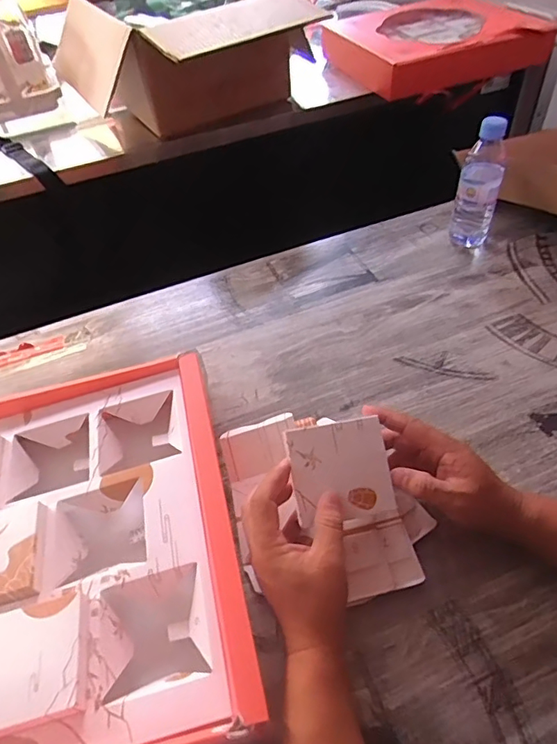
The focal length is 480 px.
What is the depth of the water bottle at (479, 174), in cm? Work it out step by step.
Edges: (496, 115), (464, 247)
Physical size ≈ 19.6 cm
Apparent size = √((496 − 464)² + (247 − 115)²) = 136 px
Distance from the camera = focal length × physical size ÷ apparent size = 480 × 19.6 ÷ 136 = 69.2 cm
